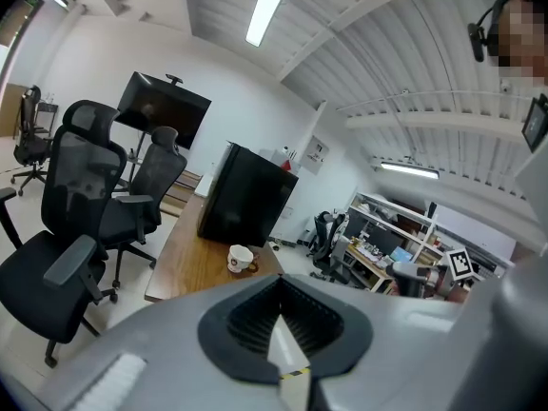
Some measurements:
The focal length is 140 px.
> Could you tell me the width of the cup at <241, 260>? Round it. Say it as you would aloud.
eleven centimetres
